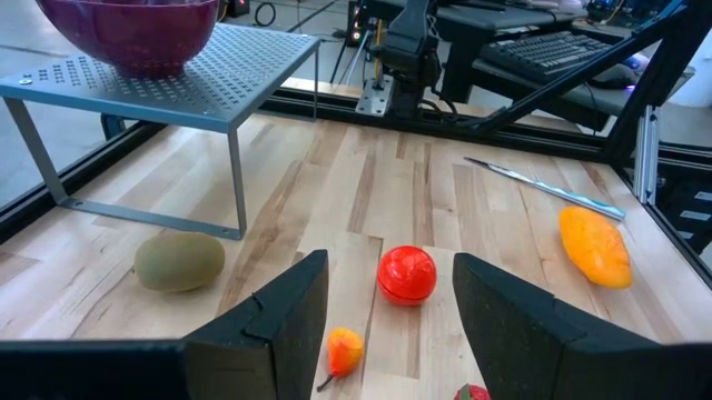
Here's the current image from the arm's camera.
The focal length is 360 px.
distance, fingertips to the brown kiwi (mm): 245
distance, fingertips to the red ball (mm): 211
